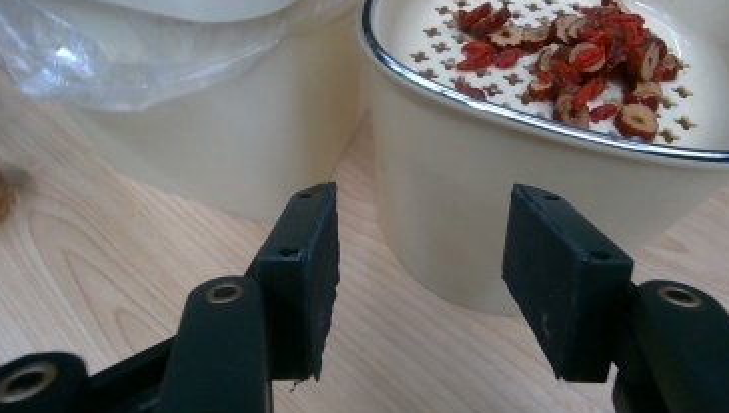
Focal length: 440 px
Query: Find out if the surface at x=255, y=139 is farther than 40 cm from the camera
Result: no
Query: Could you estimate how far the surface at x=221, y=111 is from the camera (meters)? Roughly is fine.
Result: 0.18 m
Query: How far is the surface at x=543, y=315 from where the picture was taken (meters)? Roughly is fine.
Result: 0.08 m
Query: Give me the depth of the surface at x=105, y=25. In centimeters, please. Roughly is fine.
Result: 15 cm
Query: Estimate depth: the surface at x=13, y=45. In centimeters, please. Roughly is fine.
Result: 16 cm
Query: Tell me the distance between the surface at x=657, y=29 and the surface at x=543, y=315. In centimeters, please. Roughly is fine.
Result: 17 cm
